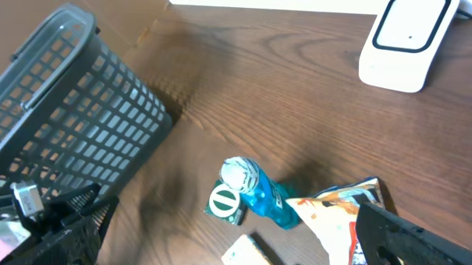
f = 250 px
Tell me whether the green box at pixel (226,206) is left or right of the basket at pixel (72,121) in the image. right
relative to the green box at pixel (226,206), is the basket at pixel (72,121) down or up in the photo up
